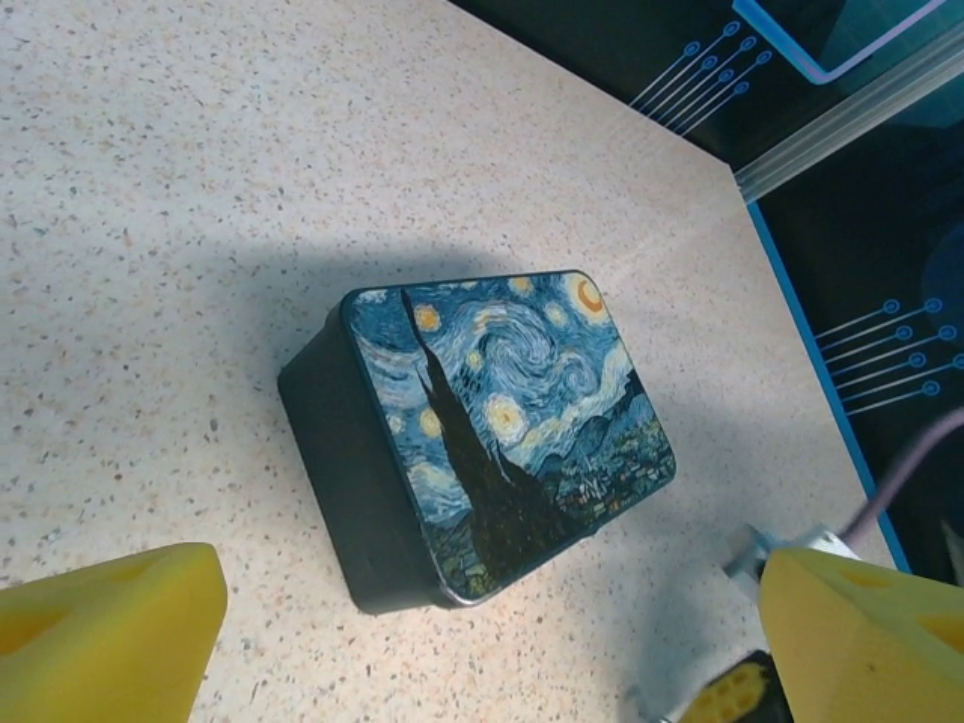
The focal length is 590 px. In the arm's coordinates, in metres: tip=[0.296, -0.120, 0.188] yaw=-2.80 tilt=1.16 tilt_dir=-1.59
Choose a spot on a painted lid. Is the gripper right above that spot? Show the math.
Painted lid: at (523, 428)
Where the gripper would land: (187, 654)
Offset right in the picture ≈ 0.099 m
Offset up in the picture ≈ 0.092 m
Picture right, in the arm's axes = (cos(yaw), sin(yaw)) = (cos(-2.80), sin(-2.80)) = (-0.942, -0.335)
Picture up, in the arm's axes = (-sin(yaw), cos(yaw)) = (0.335, -0.942)
Move = offset right · picture right + offset up · picture up = 0.099 · (-0.942, -0.335) + 0.092 · (0.335, -0.942) = (-0.062, -0.120) m
Goal = tip + move = (0.296, -0.120) + (-0.062, -0.120) = (0.234, -0.240) m
Distance to move = √((-0.062)² + (-0.120)²) = 0.135 m
Lined up (within 0.02 m)? 0.135 ≥ 0.02, so no
